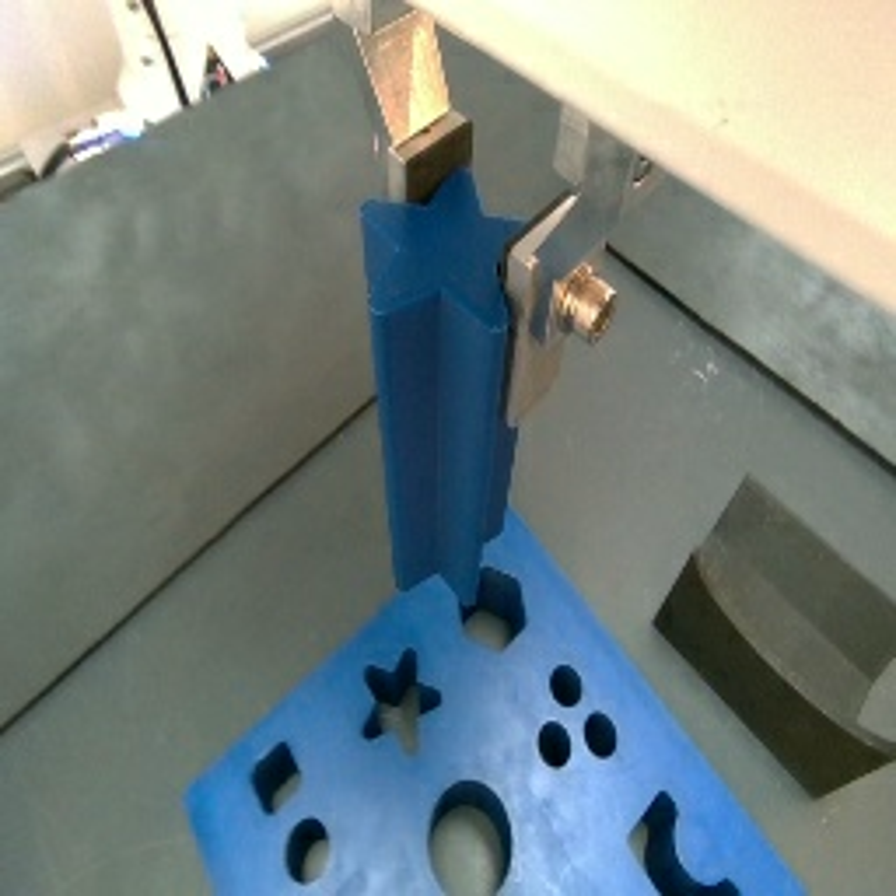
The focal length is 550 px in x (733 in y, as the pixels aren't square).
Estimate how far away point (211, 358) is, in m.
0.397
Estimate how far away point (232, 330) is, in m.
0.404
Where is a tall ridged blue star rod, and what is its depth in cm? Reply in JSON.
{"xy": [428, 407], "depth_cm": 13.9}
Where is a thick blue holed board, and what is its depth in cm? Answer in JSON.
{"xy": [316, 799], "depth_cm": 28.5}
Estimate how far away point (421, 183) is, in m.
0.134
